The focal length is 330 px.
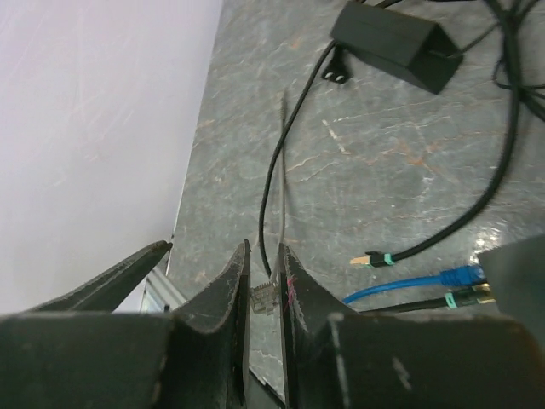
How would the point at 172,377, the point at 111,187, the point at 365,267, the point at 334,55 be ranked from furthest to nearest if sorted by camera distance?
the point at 111,187
the point at 334,55
the point at 365,267
the point at 172,377

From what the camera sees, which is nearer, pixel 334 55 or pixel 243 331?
pixel 243 331

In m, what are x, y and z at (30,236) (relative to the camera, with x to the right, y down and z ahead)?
(-0.447, 0.058, 0.611)

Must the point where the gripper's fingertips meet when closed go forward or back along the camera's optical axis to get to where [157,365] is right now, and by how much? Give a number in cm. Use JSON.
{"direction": "back", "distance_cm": 11.6}

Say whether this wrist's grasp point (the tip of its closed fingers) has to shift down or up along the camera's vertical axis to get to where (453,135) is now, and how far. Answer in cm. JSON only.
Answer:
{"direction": "up", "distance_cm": 7.9}

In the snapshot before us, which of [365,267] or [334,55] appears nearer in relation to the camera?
[365,267]

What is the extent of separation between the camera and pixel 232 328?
0.07 metres

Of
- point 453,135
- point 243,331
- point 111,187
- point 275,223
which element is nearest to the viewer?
point 243,331

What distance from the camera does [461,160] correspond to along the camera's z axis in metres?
0.27

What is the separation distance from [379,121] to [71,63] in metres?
0.55

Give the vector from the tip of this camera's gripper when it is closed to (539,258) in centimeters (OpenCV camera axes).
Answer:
(16.8, 1.2, 5.5)

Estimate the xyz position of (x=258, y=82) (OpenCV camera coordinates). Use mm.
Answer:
(-19, -190, 512)

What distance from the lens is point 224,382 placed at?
0.06 metres

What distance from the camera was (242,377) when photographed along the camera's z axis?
0.268 ft

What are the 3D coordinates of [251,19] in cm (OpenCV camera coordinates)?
(-3.2, -31.0, 55.0)

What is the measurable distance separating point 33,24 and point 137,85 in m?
0.18

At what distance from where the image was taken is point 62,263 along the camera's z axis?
0.65 m

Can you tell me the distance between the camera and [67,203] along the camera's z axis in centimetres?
63.4

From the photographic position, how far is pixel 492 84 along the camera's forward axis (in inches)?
10.18

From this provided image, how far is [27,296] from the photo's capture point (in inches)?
24.85

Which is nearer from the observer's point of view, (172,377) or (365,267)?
(172,377)

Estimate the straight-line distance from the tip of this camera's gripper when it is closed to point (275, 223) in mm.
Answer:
292

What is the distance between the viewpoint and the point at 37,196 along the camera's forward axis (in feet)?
1.98

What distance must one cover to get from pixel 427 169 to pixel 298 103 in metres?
0.20

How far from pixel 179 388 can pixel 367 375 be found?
0.02 m

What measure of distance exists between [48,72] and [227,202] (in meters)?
0.39

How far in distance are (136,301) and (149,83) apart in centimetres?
48.4
